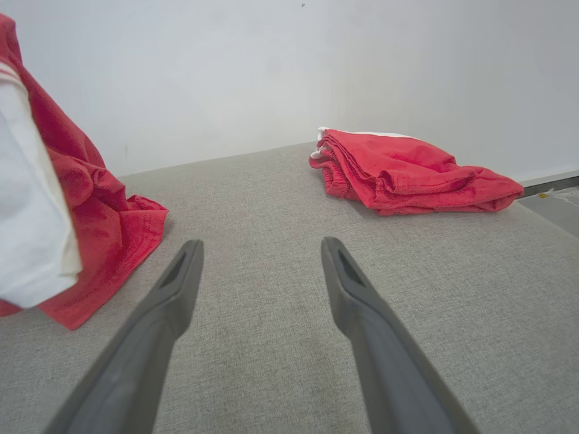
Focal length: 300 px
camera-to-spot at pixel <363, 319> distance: 75 mm.
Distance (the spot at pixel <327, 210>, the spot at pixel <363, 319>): 226 mm.
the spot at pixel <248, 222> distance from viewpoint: 285 mm.
